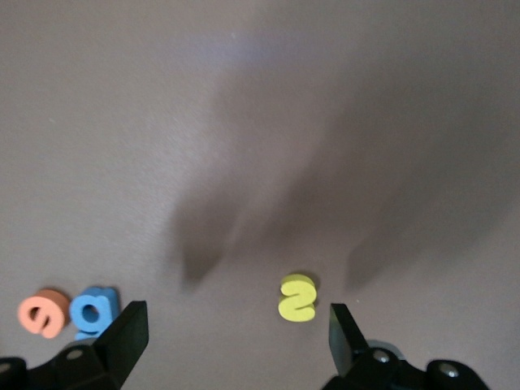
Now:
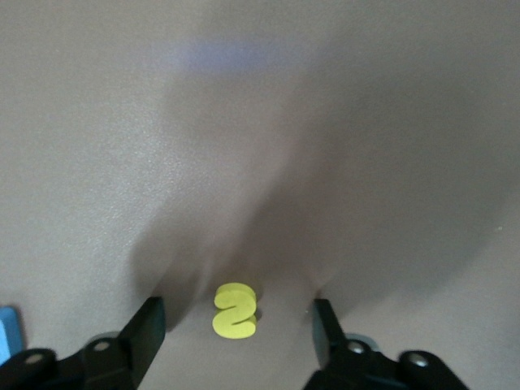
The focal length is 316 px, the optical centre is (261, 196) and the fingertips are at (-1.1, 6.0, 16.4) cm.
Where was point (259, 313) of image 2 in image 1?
[317, 299]
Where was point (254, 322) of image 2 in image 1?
[314, 308]
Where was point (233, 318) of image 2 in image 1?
[296, 304]
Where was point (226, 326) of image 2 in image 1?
[290, 310]
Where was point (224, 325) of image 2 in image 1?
[288, 310]
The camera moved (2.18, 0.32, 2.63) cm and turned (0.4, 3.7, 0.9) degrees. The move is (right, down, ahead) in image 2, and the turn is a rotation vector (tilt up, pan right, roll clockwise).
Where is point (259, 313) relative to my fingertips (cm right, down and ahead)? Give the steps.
Match in image 1: (317, 299)
Lens distortion: small
Without the rotation = (317, 299) rotated by (-0.4, -3.7, -0.9) degrees = (298, 300)
Shift in x = 298 - 259 = 39 px
Pixels from centre = 298 - 261 = 37 px
Depth = (focal length · move right - pixels from centre · move ahead) / shift = (316 · 2.18 - 37 · 2.63) / 39 = (688.88 - 97.31) / 39 = 591.57 / 39 = 15.2 cm
Right of the camera = (x - centre x) · depth / focal length = (259 - 261) · 15.2 / 316 = -0.1 cm
Down from the camera = (y - centre y) · depth / focal length = (313 - 196) · 15.2 / 316 = 5.6 cm
From the fingertips = (right, down, depth) - fingertips = (-0.1, 5.6, 15.2) - (-1.1, 6.0, 16.4) = (1.0, -0.4, -1.2) cm
Between the fingers? yes
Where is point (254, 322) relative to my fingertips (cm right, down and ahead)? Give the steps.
Match in image 1: (314, 308)
Lens distortion: small
Without the rotation = (314, 308) rotated by (-0.4, -3.7, -0.9) degrees = (295, 309)
Shift in x = 295 - 254 = 41 px
Pixels from centre = 295 - 261 = 34 px
Depth = (focal length · move right - pixels from centre · move ahead) / shift = (316 · 2.18 - 34 · 2.63) / 41 = (688.88 - 89.42) / 41 = 599.46 / 41 = 14.6 cm
Right of the camera = (x - centre x) · depth / focal length = (254 - 261) · 14.6 / 316 = -0.3 cm
Down from the camera = (y - centre y) · depth / focal length = (322 - 196) · 14.6 / 316 = 5.8 cm
From the fingertips = (right, down, depth) - fingertips = (-0.3, 5.8, 14.6) - (-1.1, 6.0, 16.4) = (0.8, -0.2, -1.8) cm
Between the fingers? yes
